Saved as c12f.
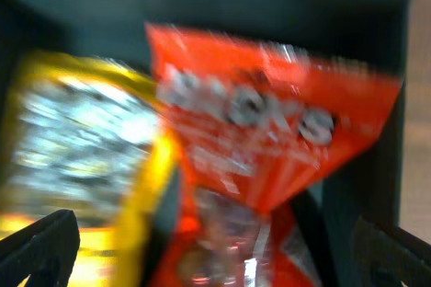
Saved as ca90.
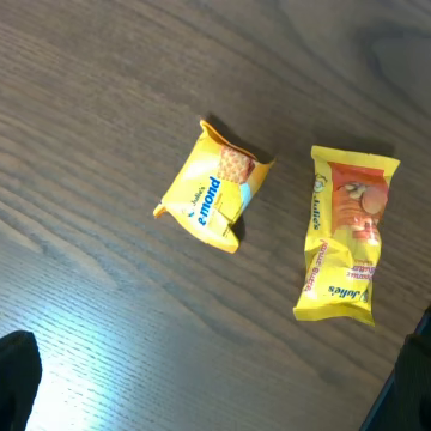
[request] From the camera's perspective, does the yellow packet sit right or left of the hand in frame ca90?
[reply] Right
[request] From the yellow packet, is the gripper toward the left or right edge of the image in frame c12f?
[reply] Right
